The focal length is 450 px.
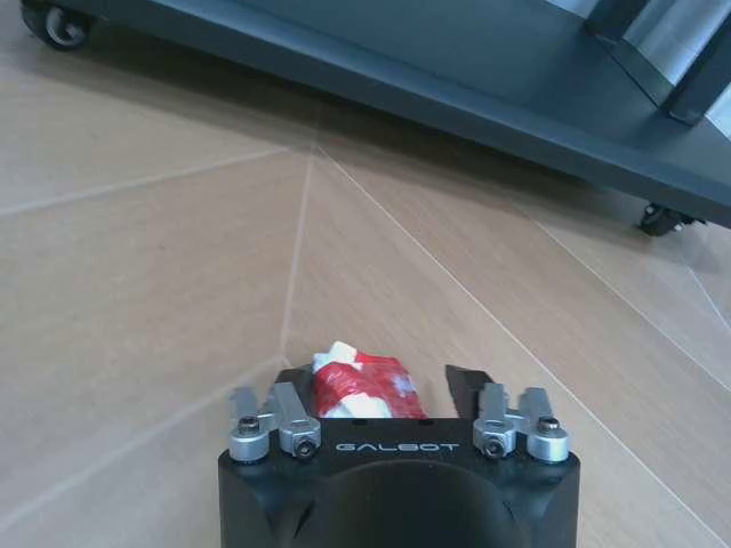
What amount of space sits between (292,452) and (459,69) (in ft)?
1.091

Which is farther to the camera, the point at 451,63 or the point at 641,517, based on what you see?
the point at 451,63

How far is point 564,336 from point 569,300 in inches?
1.53

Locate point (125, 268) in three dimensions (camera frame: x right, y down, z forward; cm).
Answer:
(-12.0, -0.5, 22.7)

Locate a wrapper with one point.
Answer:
[360, 389]

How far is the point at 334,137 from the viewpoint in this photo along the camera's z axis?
14.28 inches

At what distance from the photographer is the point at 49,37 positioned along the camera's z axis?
303mm

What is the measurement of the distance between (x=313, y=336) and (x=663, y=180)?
31.4 centimetres

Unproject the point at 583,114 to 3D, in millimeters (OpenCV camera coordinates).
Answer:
(190, -140, 378)

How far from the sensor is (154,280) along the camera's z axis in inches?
9.02

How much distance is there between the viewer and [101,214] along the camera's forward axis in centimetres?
24.1

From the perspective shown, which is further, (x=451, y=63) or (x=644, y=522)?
(x=451, y=63)

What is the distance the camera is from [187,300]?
229mm

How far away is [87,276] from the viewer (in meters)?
0.217

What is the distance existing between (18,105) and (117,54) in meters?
0.092

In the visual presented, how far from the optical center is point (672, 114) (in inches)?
17.96

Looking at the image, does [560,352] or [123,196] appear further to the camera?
[560,352]

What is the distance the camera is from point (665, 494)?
0.862 feet
